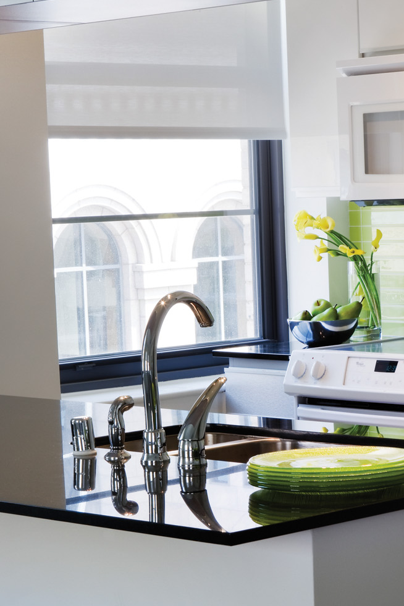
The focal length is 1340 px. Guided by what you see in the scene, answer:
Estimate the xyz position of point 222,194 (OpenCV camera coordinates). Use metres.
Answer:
(0.08, -0.43, 5.39)

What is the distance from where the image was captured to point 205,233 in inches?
209

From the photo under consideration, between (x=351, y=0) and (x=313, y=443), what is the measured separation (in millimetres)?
2208

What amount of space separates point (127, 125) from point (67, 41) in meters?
0.37

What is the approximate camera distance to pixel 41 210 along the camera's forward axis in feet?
13.1

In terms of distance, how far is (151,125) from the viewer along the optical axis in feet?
16.0

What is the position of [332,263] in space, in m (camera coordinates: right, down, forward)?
(0.52, -0.16, 5.33)

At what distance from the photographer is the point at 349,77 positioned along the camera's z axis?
4663mm

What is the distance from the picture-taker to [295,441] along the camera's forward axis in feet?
10.0

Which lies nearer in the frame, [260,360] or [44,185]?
[44,185]

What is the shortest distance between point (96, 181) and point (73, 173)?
10cm

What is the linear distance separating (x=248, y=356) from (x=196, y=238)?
1.93 feet

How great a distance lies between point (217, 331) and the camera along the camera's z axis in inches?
214

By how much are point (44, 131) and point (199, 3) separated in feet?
5.19

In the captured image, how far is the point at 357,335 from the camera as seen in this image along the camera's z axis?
506 cm

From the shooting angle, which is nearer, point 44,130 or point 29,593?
point 29,593

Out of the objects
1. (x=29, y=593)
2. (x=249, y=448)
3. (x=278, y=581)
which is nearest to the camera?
(x=278, y=581)

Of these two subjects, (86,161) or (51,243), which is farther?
(86,161)

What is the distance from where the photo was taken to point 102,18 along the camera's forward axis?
8.93 ft

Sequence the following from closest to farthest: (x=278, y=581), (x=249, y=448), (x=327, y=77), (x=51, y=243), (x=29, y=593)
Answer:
(x=278, y=581) → (x=29, y=593) → (x=249, y=448) → (x=51, y=243) → (x=327, y=77)

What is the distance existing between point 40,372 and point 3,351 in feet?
0.49

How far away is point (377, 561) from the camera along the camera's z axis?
2108 millimetres

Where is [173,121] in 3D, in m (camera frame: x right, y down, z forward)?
(-0.10, -0.66, 4.94)
